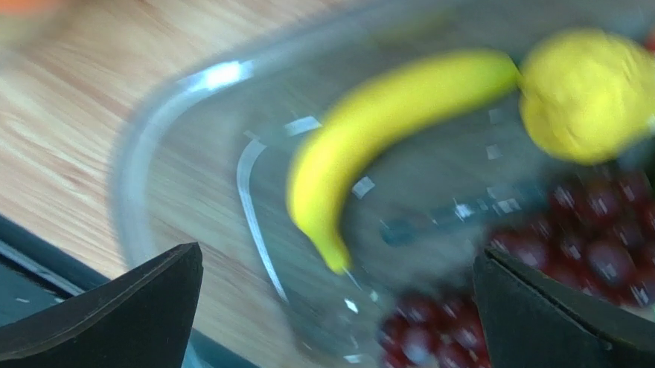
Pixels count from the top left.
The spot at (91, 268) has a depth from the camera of 37.3 cm.
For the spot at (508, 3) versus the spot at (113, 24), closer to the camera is the spot at (508, 3).
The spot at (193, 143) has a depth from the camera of 32.8 cm.
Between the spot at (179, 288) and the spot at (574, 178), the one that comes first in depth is the spot at (179, 288).
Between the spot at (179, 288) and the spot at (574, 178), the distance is 21.5 cm.
